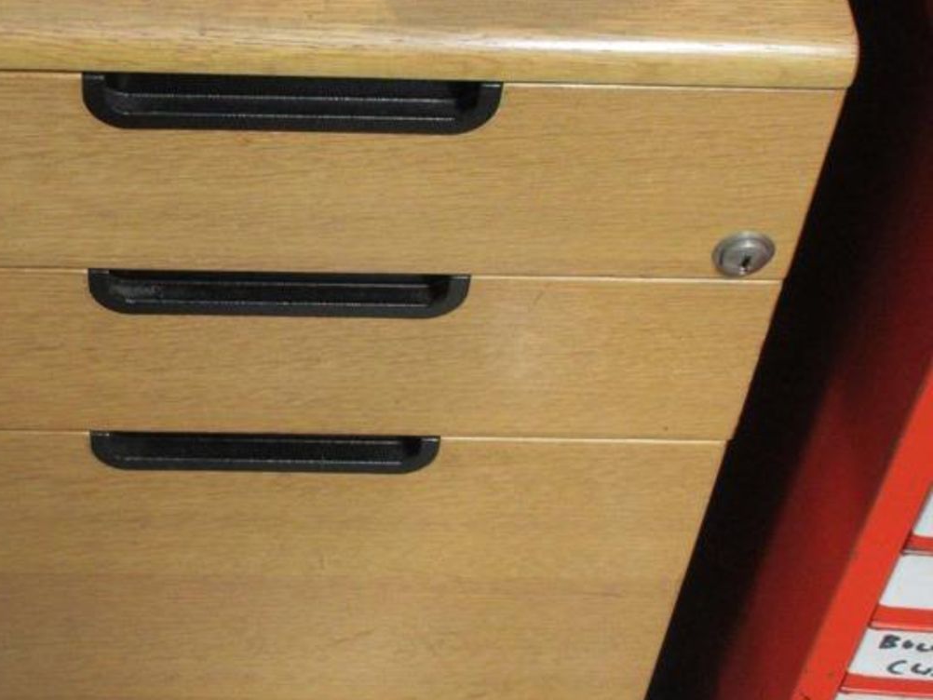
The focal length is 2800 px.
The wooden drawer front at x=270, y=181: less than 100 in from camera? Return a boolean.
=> true
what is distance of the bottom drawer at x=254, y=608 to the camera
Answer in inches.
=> around 52.3 in
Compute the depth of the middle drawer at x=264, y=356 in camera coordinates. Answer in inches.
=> around 47.1 in
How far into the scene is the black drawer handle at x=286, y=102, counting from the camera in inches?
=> around 43.1 in
